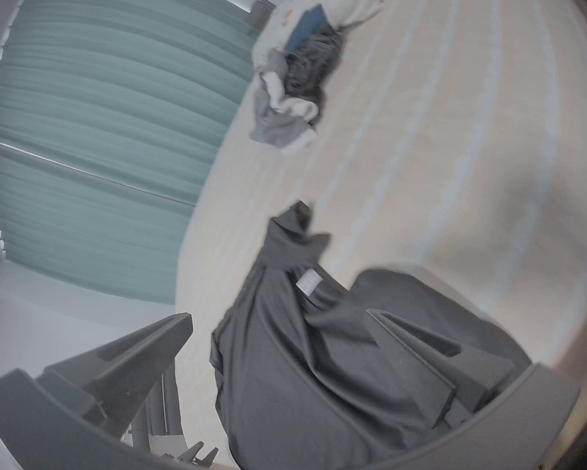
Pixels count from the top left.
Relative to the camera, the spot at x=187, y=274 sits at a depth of 100 cm.
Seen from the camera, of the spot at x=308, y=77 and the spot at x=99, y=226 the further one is the spot at x=99, y=226.
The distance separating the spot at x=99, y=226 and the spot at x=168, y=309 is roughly 150 cm.
